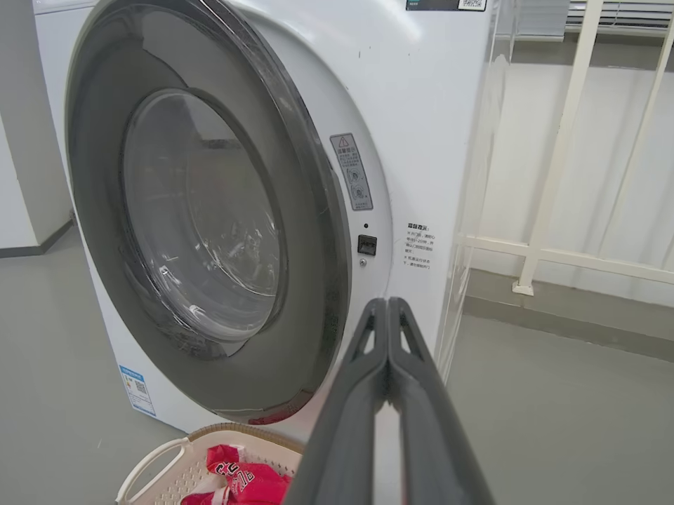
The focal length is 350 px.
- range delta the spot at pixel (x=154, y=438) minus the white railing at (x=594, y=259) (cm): -27.5
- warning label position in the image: (x=350, y=173)
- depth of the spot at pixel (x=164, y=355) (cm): 54.2
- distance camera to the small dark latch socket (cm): 38.7
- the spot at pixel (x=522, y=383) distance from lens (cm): 80.2
